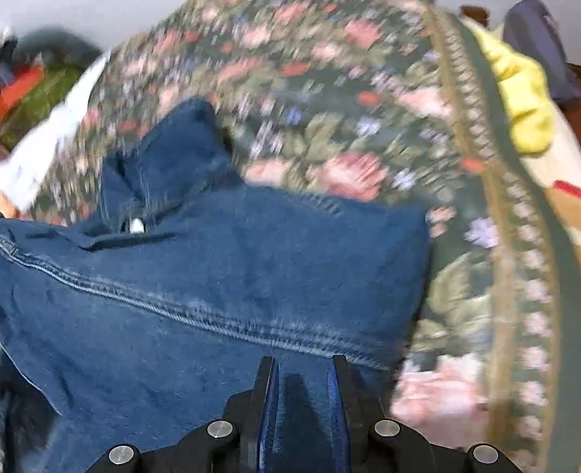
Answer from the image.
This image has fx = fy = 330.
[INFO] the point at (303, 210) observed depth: 0.206 metres
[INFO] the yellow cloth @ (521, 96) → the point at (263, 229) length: 0.310 metres
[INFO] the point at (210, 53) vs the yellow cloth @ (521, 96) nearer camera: the yellow cloth @ (521, 96)
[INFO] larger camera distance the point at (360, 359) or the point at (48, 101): the point at (48, 101)
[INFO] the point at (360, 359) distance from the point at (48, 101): 1.743 metres
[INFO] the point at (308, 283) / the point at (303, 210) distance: 0.058 metres
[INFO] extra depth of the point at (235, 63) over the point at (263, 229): 0.169 metres
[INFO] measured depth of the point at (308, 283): 0.164 metres
